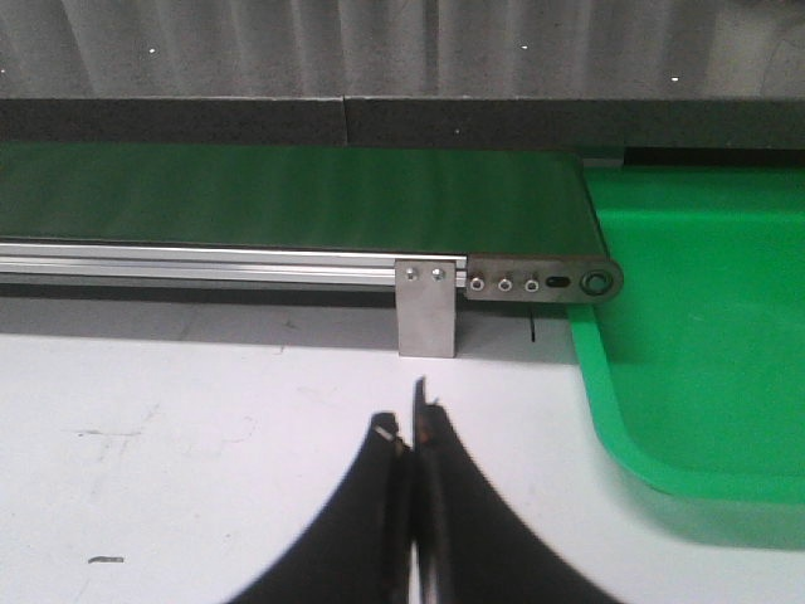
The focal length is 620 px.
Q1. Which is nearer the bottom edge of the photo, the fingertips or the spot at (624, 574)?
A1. the spot at (624, 574)

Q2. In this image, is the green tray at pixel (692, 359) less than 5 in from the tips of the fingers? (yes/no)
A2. no

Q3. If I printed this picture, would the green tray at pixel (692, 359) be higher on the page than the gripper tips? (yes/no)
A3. yes

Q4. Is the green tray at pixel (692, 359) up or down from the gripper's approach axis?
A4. down

